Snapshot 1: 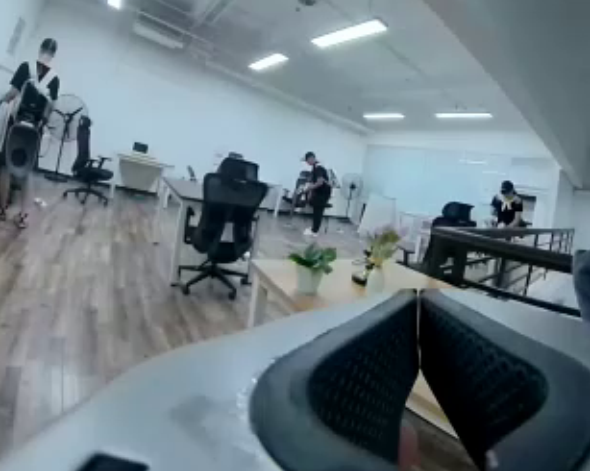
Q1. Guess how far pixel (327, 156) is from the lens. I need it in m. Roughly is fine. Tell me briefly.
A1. I'd say 6.6m.

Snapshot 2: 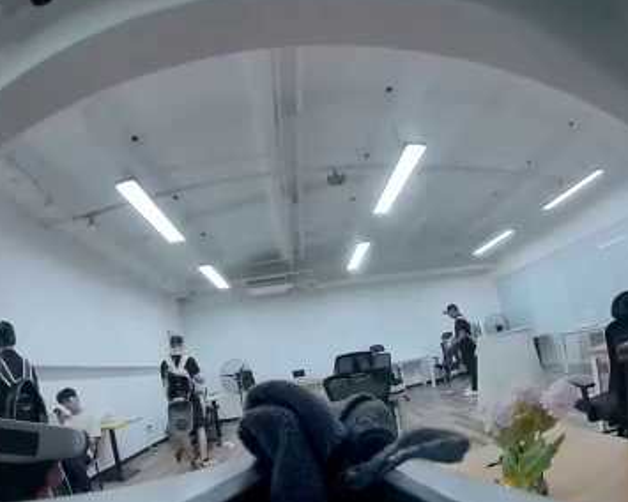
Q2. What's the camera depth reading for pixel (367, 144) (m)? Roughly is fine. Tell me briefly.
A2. Its depth is about 3.3m.

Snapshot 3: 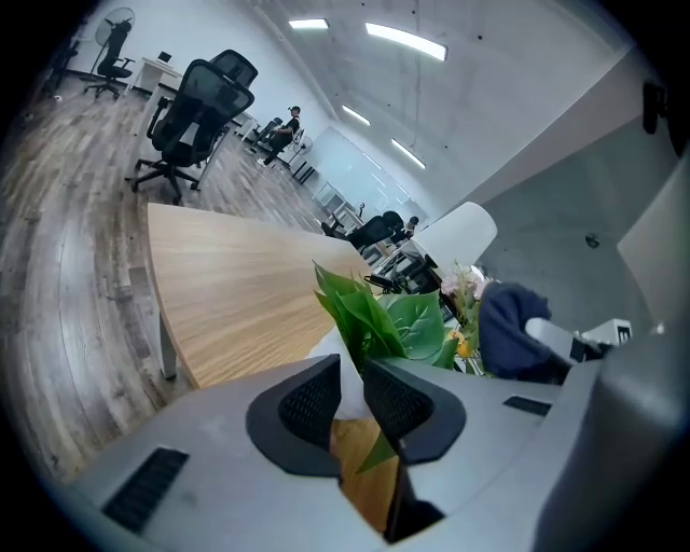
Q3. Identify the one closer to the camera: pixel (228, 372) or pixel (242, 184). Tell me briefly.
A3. The closer one is pixel (228, 372).

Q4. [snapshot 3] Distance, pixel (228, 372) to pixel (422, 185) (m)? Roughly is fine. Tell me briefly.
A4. Around 5.3m, point to point.

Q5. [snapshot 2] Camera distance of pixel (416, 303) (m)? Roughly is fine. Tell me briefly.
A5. 5.6m or so.

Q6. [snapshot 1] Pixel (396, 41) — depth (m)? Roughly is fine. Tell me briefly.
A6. Somewhere near 3.6m.

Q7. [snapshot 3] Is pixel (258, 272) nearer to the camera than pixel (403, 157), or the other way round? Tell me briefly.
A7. It's pixel (258, 272).

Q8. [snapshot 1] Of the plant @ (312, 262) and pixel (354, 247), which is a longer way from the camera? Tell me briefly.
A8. Pixel (354, 247) lies farther out.

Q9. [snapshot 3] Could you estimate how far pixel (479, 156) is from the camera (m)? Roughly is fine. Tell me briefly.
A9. Its depth is about 2.4m.

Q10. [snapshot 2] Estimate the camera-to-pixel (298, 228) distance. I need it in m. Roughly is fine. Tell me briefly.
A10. Approximately 4.7m.

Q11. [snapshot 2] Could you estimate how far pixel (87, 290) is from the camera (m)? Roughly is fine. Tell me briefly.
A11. Approximately 3.0m.

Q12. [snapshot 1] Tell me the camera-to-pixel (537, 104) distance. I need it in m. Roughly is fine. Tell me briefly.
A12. Pixel (537, 104) sits about 1.7m away.

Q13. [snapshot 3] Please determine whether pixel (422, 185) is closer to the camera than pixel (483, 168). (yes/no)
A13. no

